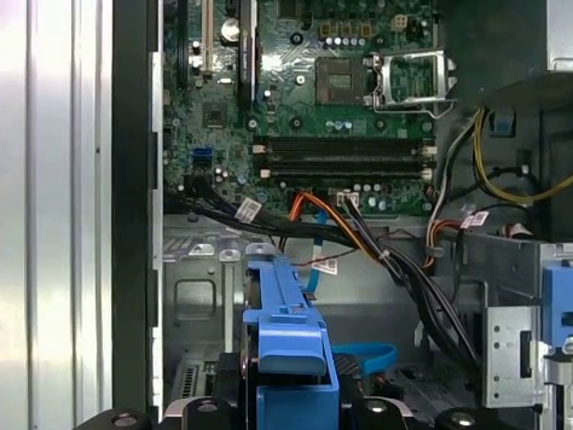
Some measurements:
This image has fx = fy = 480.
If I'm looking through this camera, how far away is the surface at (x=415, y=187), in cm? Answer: 43.8 cm
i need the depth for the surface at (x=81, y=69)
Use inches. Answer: 16.2 in
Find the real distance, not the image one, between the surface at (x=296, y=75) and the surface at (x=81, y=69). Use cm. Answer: 19.3 cm
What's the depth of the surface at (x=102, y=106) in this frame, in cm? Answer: 41.5 cm
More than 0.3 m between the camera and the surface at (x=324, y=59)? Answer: yes
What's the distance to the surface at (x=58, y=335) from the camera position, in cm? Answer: 41.9 cm
